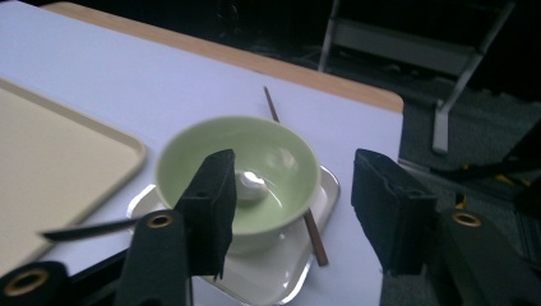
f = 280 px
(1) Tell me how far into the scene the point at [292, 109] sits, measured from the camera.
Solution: I'd say 0.388 metres.
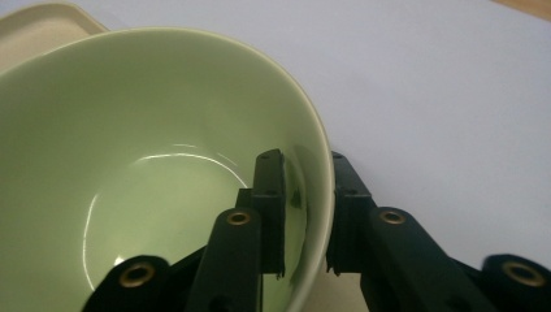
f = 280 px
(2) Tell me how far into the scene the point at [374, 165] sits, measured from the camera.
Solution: I'd say 0.149 metres.
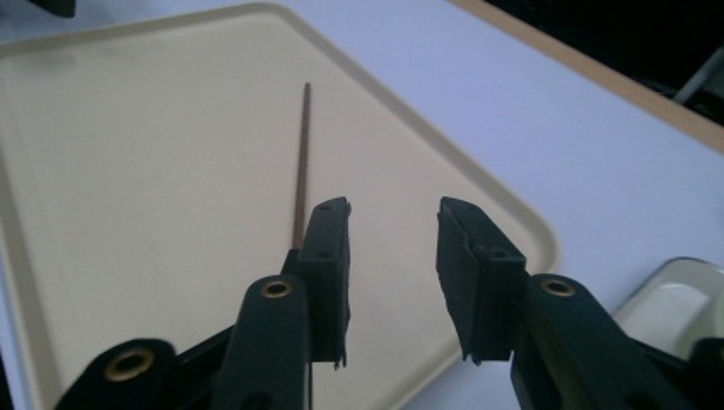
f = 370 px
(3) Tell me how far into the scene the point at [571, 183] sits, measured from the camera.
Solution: I'd say 0.283 metres.
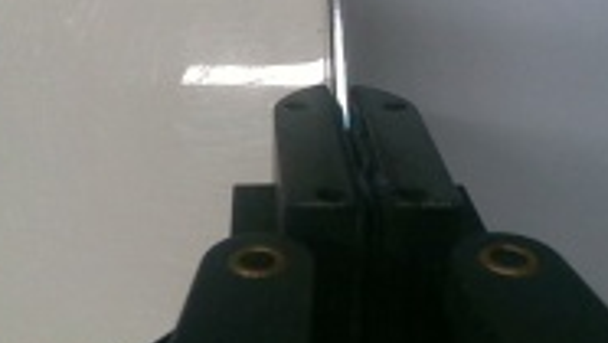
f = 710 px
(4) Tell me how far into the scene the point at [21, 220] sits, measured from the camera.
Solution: I'd say 0.153 metres.
